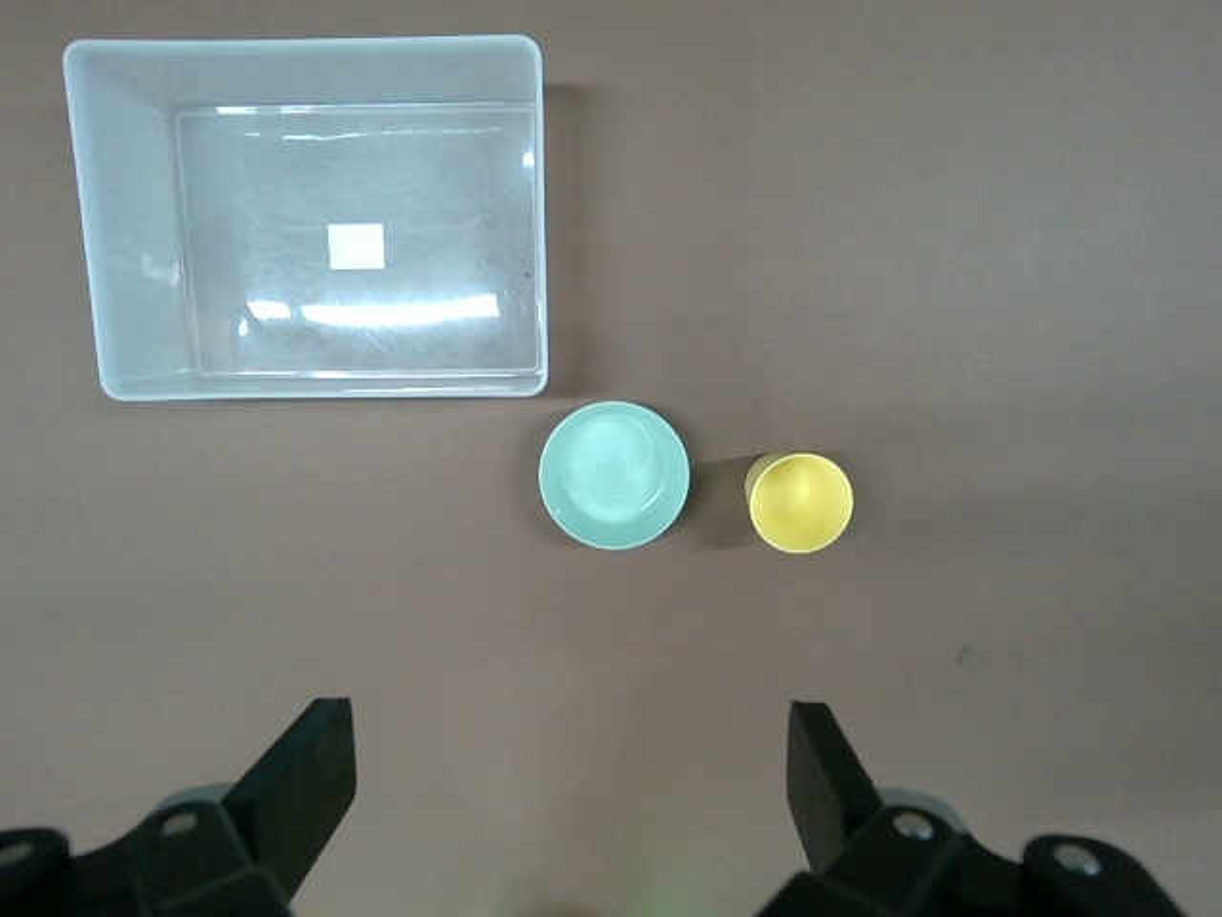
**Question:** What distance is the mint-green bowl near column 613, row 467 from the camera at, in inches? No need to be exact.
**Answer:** Approximately 25 inches

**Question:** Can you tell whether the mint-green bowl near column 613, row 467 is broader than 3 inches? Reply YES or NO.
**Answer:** YES

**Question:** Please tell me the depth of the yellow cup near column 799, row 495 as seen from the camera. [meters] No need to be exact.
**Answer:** Approximately 0.62 meters

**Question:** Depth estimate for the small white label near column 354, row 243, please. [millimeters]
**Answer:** Approximately 605 millimeters

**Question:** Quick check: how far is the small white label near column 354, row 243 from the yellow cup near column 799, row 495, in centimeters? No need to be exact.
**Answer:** Approximately 42 centimeters

